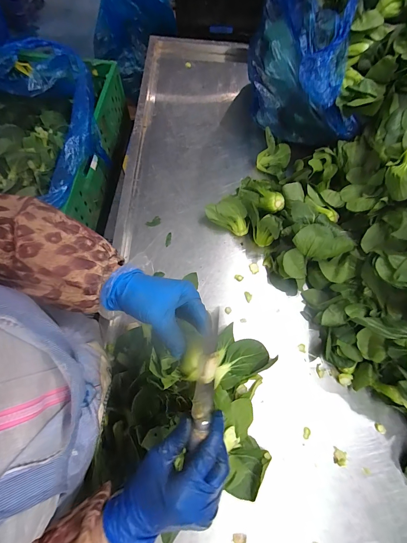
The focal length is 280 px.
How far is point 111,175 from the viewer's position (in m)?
0.787

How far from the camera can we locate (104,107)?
71.9 cm

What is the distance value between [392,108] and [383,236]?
0.686 feet

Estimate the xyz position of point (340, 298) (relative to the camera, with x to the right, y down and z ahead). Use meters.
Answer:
(0.234, 0.046, 0.476)

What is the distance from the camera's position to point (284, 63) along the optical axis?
516mm

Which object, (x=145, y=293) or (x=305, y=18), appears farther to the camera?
(x=305, y=18)

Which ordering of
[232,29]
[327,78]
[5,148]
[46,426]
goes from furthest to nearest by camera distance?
[232,29] → [5,148] → [327,78] → [46,426]

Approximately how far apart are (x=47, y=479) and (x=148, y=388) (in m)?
0.171

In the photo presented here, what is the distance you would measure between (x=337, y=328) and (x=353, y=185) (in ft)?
0.865

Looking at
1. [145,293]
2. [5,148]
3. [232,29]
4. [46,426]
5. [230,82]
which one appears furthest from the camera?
[232,29]

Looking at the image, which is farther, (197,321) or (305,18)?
(305,18)

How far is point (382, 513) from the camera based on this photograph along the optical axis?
40.9 centimetres

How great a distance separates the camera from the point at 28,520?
0.210m

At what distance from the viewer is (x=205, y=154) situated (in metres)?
0.629

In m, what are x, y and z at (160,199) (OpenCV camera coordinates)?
(-0.089, -0.149, 0.582)

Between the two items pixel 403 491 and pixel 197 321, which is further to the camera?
pixel 403 491

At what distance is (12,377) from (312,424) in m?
0.427

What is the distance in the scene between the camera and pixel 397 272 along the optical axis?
1.279 ft

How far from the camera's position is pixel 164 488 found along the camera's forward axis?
0.251 metres

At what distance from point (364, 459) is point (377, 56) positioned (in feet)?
2.087

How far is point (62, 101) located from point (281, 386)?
90.3 cm

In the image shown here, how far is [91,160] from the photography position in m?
0.681

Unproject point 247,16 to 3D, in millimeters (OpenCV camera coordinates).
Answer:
(182, -1056, 1156)
